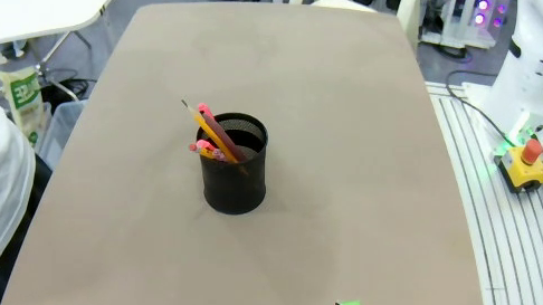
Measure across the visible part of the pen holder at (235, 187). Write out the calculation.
Actual size ~ 12.5 cm
Opposite edges: (231, 214), (235, 113)
Apparent size = sqrt((235 - 231)**2 + (214 - 113)**2) = 101 px
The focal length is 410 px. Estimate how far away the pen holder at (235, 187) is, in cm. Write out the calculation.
Distance from the camera = focal length * actual size / apparent size = 410 * 12.5 / 101 = 50.7 cm
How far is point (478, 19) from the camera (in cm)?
221.4
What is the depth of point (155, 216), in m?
0.526
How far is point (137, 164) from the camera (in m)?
0.580
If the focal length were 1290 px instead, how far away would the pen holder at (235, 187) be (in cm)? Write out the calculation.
Distance from the camera = focal length * actual size / apparent size = 1290 * 12.5 / 101 = 159.7 cm
